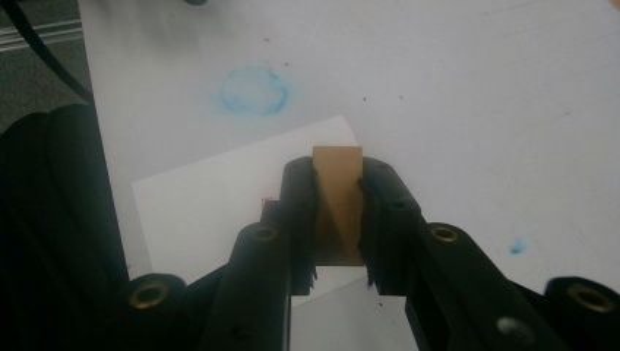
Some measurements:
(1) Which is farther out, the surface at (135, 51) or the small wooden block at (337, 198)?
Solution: surface at (135, 51)
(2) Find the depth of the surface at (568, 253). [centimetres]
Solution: 20.9
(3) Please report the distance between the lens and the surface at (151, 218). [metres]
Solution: 0.187
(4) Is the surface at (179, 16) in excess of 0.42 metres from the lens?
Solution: nope
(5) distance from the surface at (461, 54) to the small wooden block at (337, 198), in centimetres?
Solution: 24.3
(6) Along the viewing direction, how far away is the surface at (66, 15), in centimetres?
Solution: 104.3
